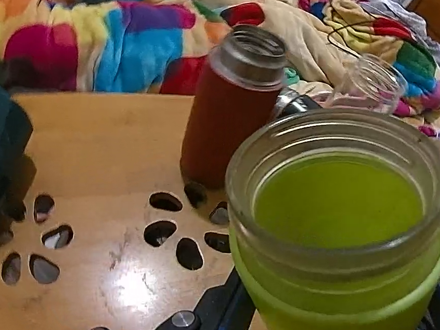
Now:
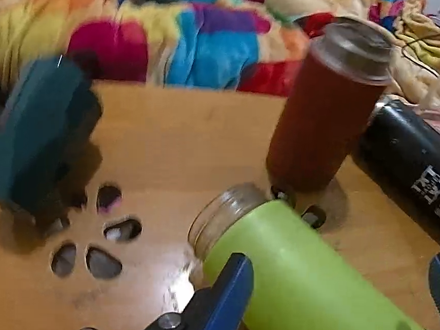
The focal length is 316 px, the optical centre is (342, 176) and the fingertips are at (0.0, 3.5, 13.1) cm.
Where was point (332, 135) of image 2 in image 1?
[232, 138]
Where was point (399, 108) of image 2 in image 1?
[305, 104]
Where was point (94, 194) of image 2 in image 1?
[31, 205]
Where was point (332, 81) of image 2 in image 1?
[227, 91]
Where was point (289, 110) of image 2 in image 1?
[193, 115]
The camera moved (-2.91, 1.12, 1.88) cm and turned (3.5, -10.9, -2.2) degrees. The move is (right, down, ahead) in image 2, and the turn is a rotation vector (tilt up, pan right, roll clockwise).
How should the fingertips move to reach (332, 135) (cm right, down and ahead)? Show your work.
Match in image 1: (232, 138)
Lens distortion: too large to triangulate
Depth by eye ≈ 21.6 cm
Right of the camera = (x − centre x) × depth / focal length = (332 − 342) × 21.6 / 316 = -0.7 cm
Down from the camera = (y − centre y) × depth / focal length = (135 − 176) × 21.6 / 316 = -2.8 cm
From the fingertips = (right, down, depth) − fingertips = (-0.7, -2.8, 21.6) − (0.0, 3.5, 13.1) = (-0.7, -6.3, 8.5) cm
Between the fingers? no
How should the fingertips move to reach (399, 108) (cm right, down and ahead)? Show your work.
Match in image 1: (305, 104)
Lens distortion: too large to triangulate
Depth by eye ≈ 28.8 cm
Right of the camera ≈ 5.4 cm
Down from the camera ≈ -6.4 cm
From the fingertips = (right, down, depth) − fingertips = (5.4, -6.4, 28.8) − (0.0, 3.5, 13.1) = (5.4, -9.9, 15.7) cm
Between the fingers? no
